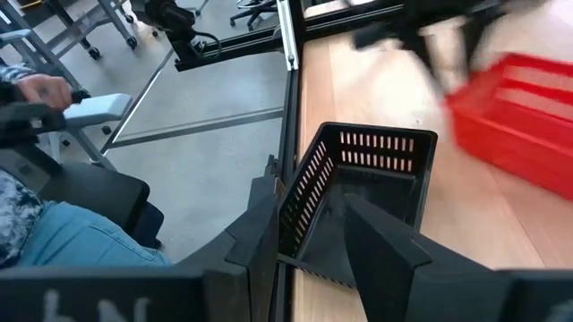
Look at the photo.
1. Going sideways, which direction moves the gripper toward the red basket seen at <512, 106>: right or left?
right
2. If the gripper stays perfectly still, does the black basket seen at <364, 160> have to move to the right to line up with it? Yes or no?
no
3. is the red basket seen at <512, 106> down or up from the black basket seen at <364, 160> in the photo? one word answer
up
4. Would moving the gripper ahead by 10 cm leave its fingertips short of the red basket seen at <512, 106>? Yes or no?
yes
